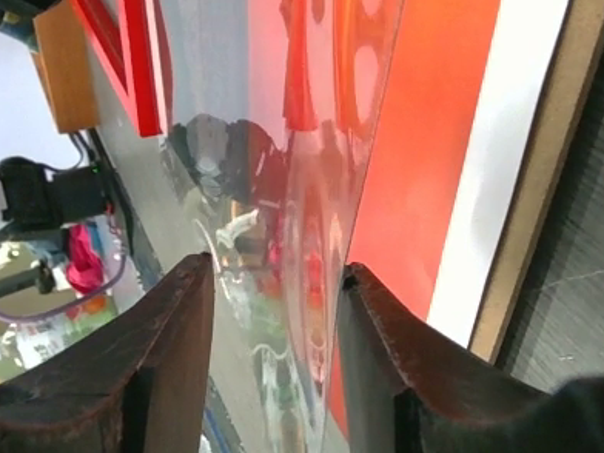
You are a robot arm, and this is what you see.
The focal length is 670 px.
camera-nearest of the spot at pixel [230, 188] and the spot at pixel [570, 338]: the spot at pixel [570, 338]
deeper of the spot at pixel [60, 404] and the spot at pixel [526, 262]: the spot at pixel [526, 262]
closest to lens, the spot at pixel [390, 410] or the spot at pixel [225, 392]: the spot at pixel [390, 410]
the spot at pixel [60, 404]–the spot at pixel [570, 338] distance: 109 mm
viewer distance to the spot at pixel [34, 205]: 742 mm
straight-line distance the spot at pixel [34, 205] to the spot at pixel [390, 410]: 737 mm
